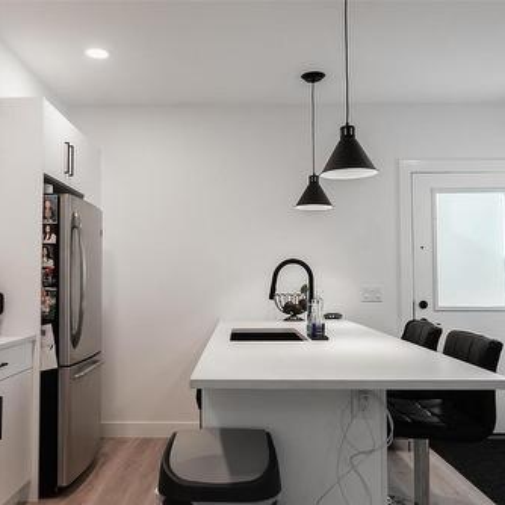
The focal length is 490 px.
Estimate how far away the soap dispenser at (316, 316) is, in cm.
267.0
